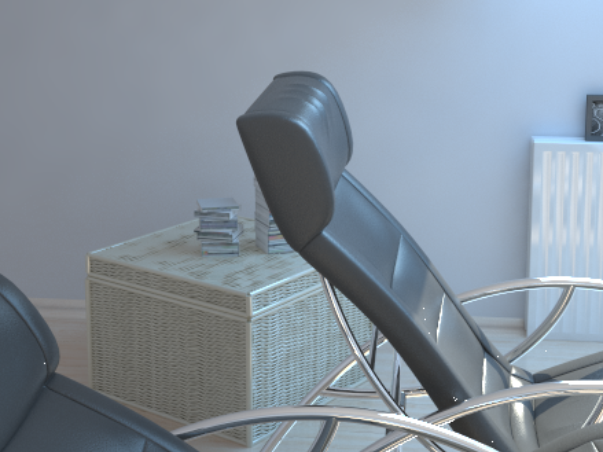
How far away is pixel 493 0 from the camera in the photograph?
4723mm

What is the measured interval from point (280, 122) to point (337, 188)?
0.60 meters

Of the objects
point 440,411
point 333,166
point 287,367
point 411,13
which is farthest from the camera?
point 411,13

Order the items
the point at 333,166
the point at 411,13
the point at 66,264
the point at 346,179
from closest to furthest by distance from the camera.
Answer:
1. the point at 333,166
2. the point at 346,179
3. the point at 411,13
4. the point at 66,264

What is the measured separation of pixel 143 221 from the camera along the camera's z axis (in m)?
5.11

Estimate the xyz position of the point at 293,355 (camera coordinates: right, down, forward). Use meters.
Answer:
(-0.03, 0.42, 4.10)

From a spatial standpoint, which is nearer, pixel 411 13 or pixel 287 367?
pixel 287 367

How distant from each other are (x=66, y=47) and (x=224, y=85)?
2.22 feet

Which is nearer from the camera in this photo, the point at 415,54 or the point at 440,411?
the point at 440,411

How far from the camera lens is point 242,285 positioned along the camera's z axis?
3.94m

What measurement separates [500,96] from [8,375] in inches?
113

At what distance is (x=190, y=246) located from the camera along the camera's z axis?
14.3 ft

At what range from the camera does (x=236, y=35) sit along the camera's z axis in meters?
4.86

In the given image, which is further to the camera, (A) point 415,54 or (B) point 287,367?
(A) point 415,54

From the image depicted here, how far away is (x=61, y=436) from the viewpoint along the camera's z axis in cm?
245

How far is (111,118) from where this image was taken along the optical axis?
501cm

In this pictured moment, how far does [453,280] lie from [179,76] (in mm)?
1399

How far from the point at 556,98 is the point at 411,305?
6.46ft

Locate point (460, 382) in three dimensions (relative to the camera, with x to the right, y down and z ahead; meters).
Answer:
(0.37, 0.36, 2.87)

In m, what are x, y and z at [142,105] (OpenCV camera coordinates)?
(-0.66, -0.50, 4.98)

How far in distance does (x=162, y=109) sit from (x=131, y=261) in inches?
39.3

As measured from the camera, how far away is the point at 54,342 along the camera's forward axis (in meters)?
2.59

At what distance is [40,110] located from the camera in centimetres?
503
